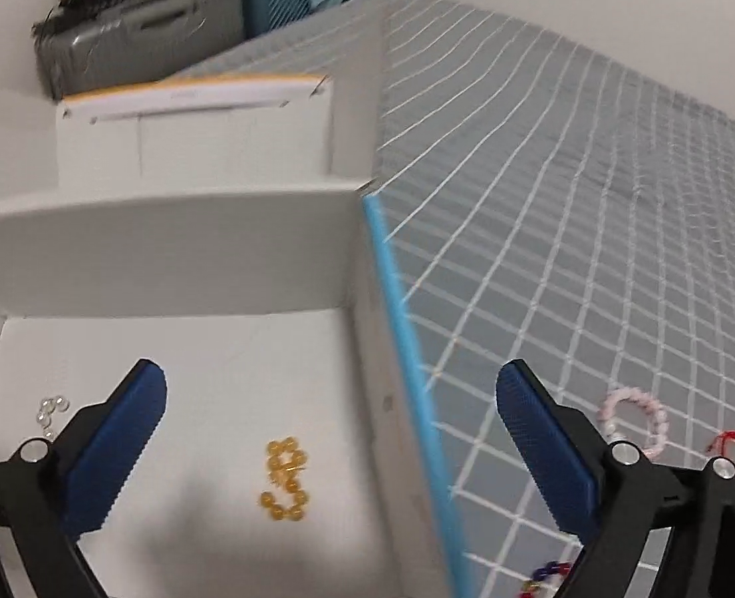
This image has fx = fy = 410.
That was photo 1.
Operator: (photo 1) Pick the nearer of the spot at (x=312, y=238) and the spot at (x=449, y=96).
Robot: the spot at (x=312, y=238)
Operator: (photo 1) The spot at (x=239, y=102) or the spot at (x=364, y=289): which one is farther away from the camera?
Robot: the spot at (x=239, y=102)
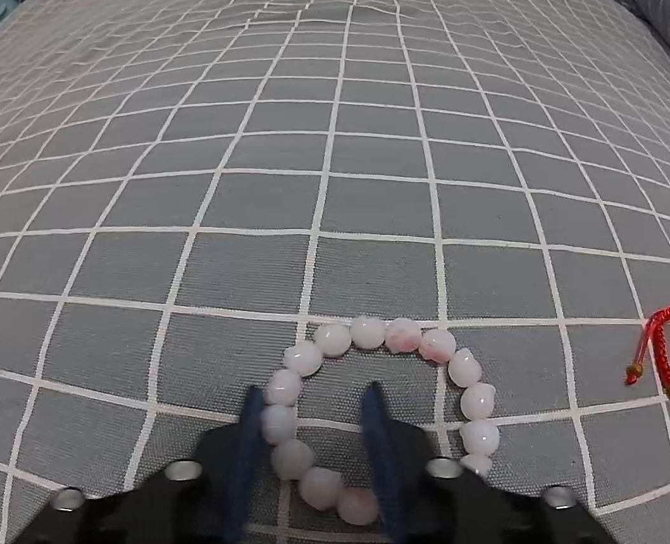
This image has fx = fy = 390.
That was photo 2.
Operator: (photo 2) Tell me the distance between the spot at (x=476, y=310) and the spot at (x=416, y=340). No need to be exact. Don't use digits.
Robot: three centimetres
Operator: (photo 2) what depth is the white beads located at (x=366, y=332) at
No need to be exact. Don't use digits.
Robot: twelve centimetres
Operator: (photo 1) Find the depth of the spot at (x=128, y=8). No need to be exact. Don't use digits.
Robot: fifty-five centimetres
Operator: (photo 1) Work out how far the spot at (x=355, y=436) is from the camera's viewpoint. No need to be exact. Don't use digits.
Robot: twenty-seven centimetres
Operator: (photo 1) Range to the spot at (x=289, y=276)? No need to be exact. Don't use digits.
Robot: twenty-nine centimetres
